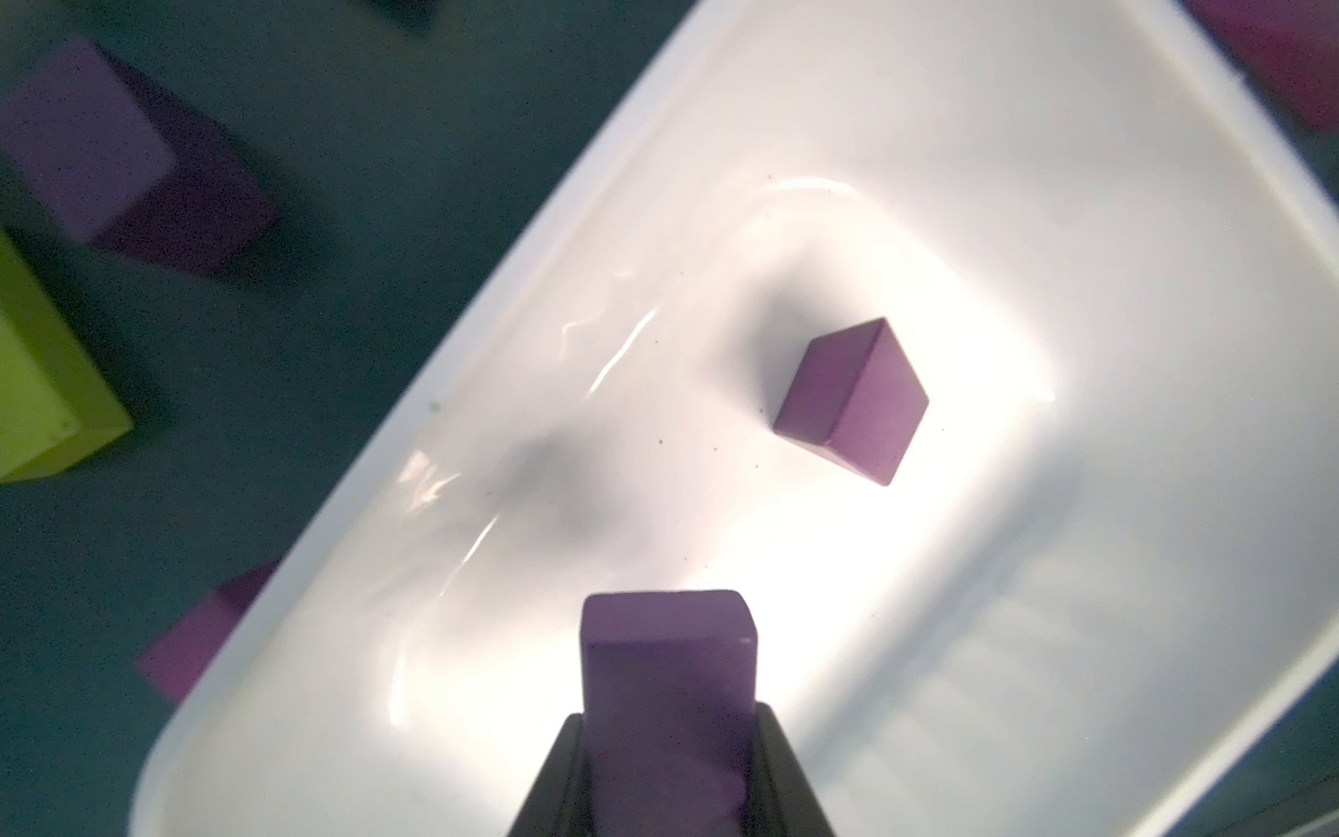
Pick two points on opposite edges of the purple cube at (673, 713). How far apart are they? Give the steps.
Physical size ≈ 2.7 cm
Edge pixels: (585, 713), (754, 713)
Apparent size = 754 − 585 = 169 px
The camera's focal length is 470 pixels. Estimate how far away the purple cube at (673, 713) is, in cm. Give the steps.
Distance = focal length × physical size / apparent size = 470 × 2.7 / 169 = 7.5 cm
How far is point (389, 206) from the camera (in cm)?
13.0
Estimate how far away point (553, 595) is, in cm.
14.6
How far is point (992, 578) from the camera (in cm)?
14.7
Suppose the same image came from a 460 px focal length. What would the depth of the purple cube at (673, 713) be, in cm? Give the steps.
Distance = focal length × physical size / apparent size = 460 × 2.7 / 169 = 7.3 cm
